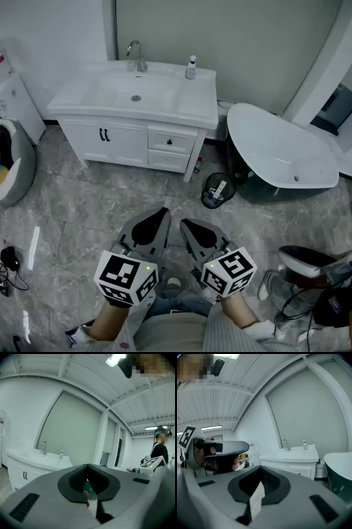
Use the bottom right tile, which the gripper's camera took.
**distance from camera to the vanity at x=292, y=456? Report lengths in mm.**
671 millimeters.

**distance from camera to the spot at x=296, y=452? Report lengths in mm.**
795 millimeters.

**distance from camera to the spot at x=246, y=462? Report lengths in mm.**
1691 millimeters.

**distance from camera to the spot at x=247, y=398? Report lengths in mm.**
1555 millimeters.

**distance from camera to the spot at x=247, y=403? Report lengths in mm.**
1586 millimeters.

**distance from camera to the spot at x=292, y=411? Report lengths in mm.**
983 millimeters.

